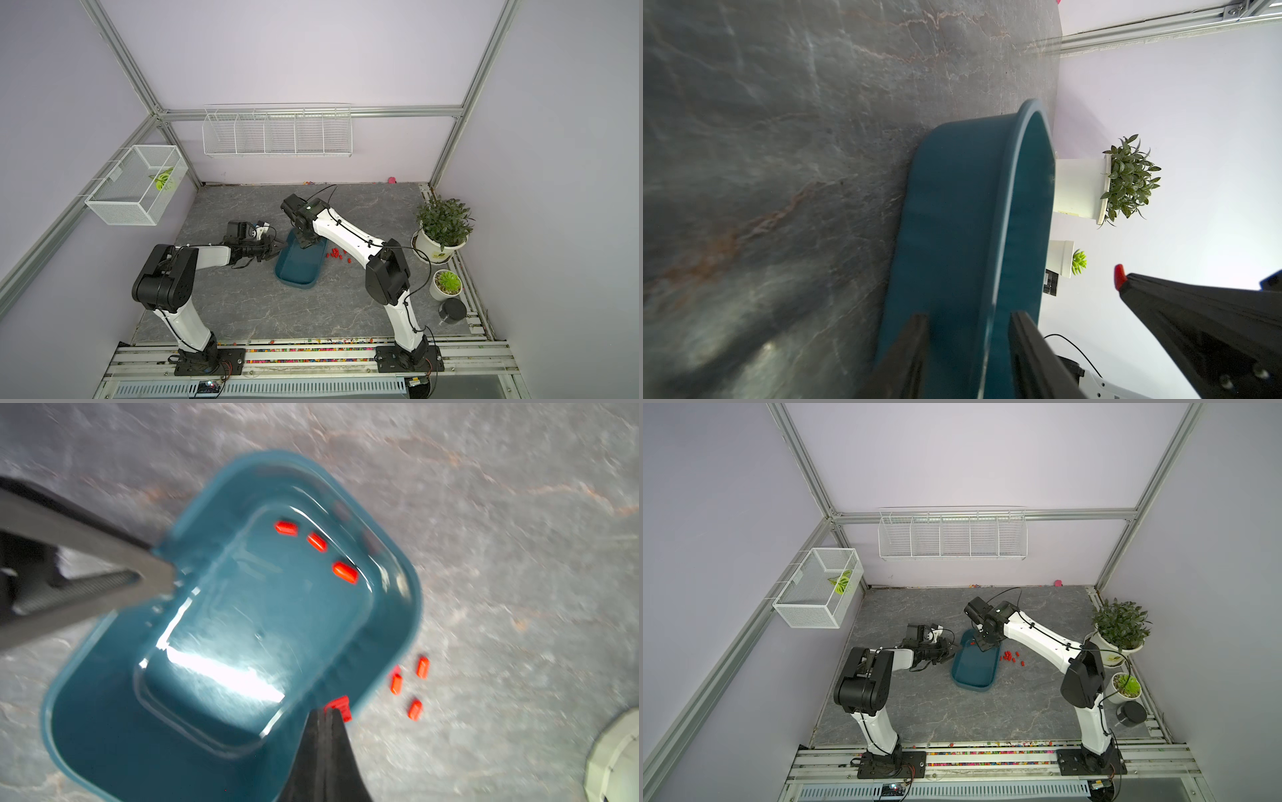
Q: closer to camera: the storage box at (86,697) or the spot at (474,590)? Answer in a sentence.
A: The storage box at (86,697) sits closer.
Q: What's the spatial distance between the spot at (568,729) and the spot at (495,637) in cm? Round it. Answer in a sentence.
A: I get 17 cm.
Q: Say whether the spot at (230,663) sits closer to the lens than the spot at (323,769) does.
A: no
Q: What distance separates the spot at (568,729) from the camera in cm? Round it. Tell me briefly.
A: Maybe 28 cm.
Q: What distance separates the spot at (374,745) from the camera in cm? Round it. Tell me briefly.
A: Depth: 24 cm.
Q: How much distance separates the camera from the spot at (68,717) in cm? Round it. Tell me briefly.
A: Close to 15 cm.
Q: Please tell me the depth of the spot at (495,637) as seen from the camera. Answer in cm. Round it. Answer in a sentence.
A: I'd say 25 cm.
Q: What's the as-the-crow-flies distance from the storage box at (86,697) to the spot at (323,769) in cm? Round it. Answer in a sentence.
A: That's roughly 19 cm.
